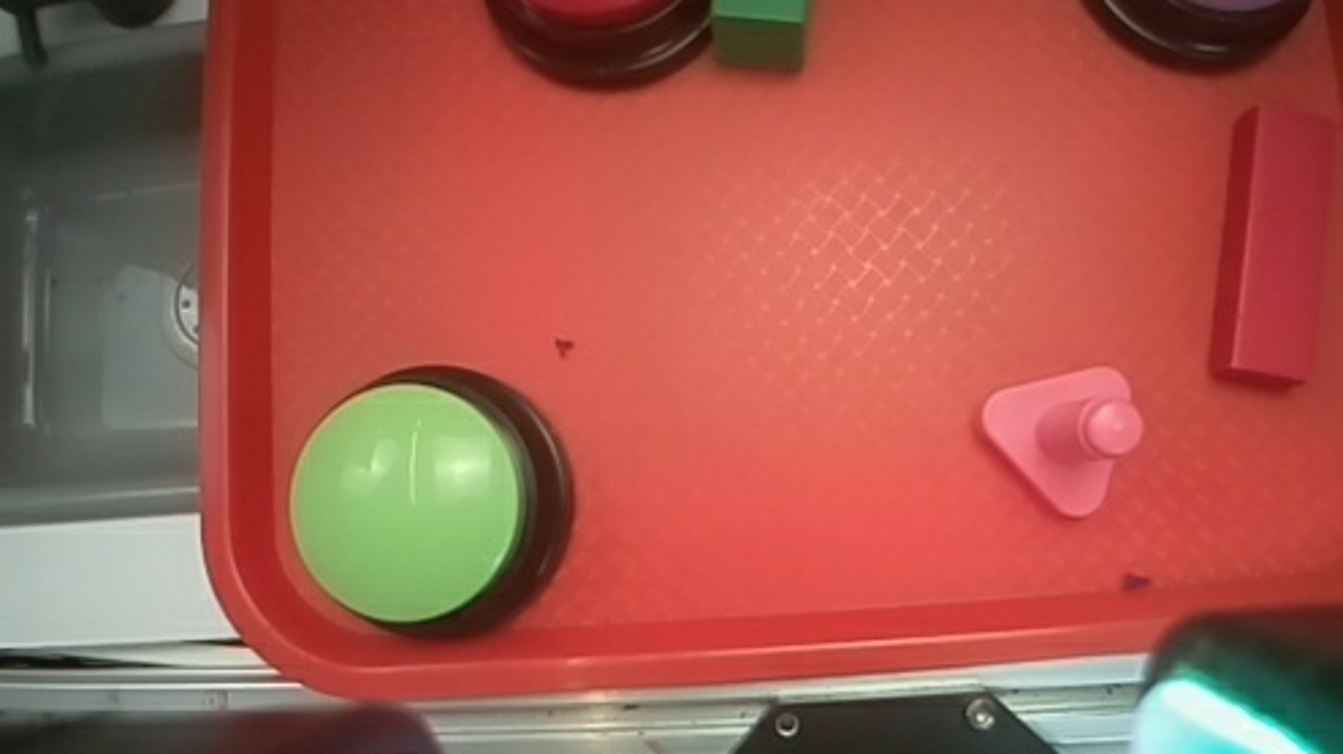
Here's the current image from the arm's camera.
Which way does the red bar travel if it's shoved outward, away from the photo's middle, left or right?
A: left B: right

B

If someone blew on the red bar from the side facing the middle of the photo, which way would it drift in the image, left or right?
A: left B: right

B

